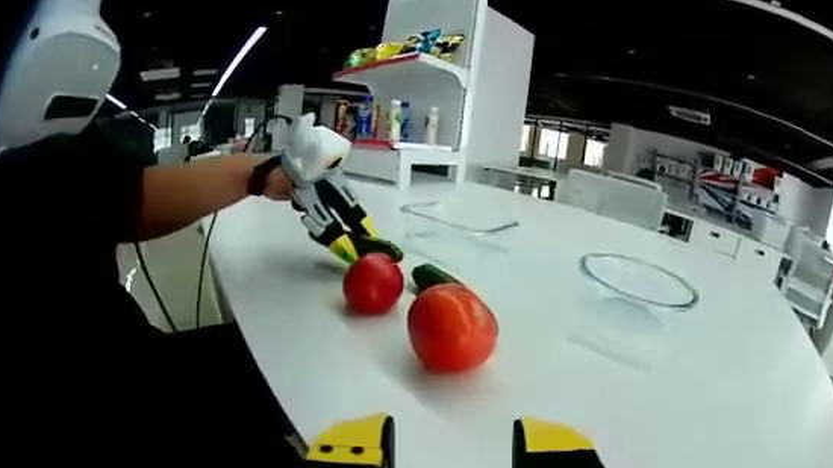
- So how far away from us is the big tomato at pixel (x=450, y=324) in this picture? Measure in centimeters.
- The big tomato at pixel (x=450, y=324) sits about 24.7 cm away.
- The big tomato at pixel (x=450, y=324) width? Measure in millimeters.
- Looks like 75 mm.
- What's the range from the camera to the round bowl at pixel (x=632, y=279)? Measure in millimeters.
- 434 mm, roughly.
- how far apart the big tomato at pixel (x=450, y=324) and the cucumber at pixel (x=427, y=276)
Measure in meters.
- About 0.160 m, straight-line.
